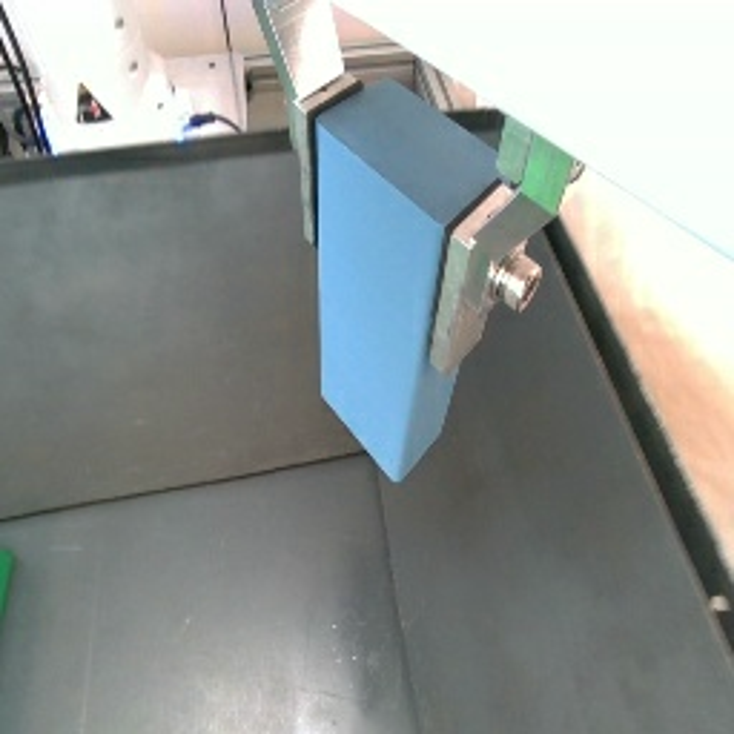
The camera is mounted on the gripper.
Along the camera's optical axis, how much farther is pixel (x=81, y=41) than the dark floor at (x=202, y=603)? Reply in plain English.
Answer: 6.0 cm farther.
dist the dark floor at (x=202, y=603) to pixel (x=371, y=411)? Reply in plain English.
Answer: Around 27.3 cm.
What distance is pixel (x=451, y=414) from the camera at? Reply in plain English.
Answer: It's about 37.4 cm away.
